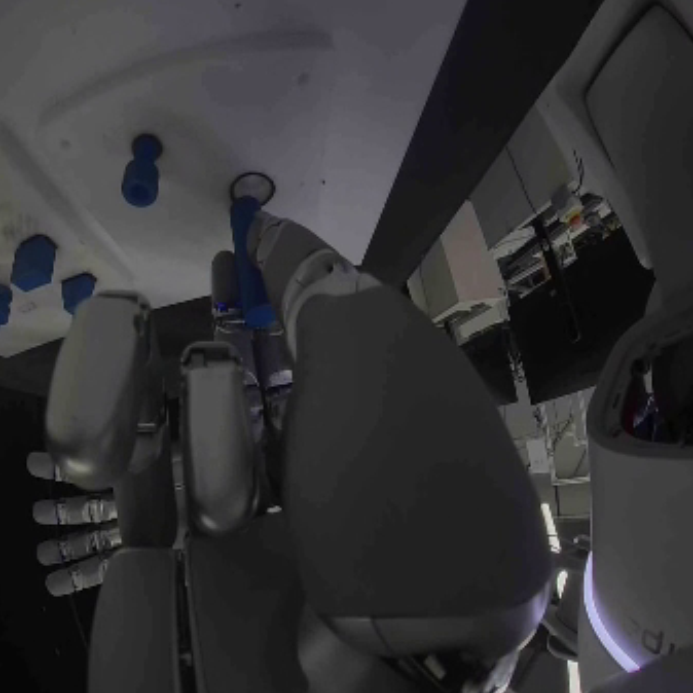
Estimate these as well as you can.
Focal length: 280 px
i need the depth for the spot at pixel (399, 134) 122 mm.
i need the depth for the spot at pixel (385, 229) 203 mm.
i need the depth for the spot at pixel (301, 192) 134 mm.
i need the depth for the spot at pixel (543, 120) 626 mm.
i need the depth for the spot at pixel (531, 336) 950 mm.
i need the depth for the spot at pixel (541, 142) 654 mm.
